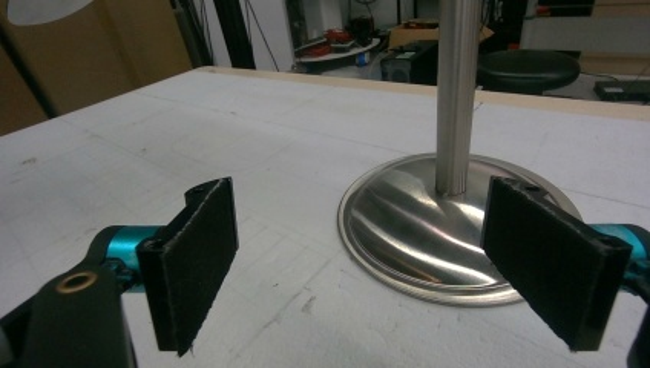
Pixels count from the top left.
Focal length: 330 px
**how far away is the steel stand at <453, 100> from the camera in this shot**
~177 mm

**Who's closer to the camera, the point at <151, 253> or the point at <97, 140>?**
The point at <151, 253>

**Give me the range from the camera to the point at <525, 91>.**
~967 mm

